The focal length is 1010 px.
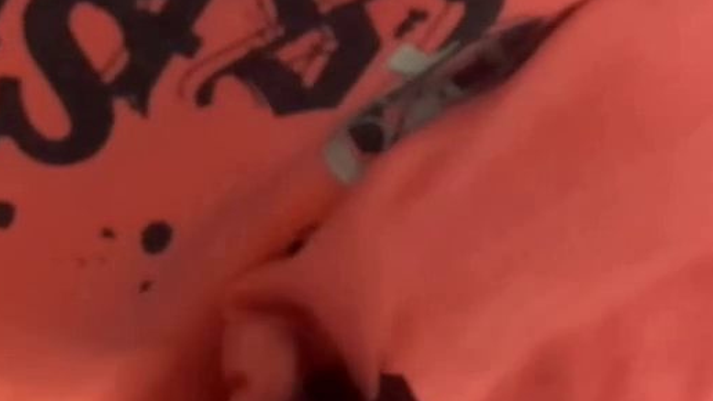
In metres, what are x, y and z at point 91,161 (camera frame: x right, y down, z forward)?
(-0.039, -0.006, 0.146)

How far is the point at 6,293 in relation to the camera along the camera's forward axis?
0.489 ft

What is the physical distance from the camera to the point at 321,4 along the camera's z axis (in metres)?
0.15

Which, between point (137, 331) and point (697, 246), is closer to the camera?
point (137, 331)

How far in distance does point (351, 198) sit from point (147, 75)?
1.41 inches

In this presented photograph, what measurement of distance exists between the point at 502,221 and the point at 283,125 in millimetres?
38

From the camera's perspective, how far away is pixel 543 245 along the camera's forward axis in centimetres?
16.7

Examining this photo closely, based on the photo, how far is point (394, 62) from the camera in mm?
151

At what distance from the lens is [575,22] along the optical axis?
16.0 cm

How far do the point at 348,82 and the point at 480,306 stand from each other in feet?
0.14

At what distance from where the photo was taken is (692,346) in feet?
0.59

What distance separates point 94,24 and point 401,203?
0.05m

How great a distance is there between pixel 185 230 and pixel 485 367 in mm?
55

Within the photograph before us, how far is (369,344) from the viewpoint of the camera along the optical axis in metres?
0.16

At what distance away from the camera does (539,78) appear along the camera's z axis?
16.0 cm

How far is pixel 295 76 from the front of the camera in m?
0.15

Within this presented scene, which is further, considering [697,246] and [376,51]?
[697,246]

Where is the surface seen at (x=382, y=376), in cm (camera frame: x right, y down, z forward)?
(0.4, 2.8, 16.4)

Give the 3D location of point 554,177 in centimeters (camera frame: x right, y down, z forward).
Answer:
(2.9, -0.3, 16.5)
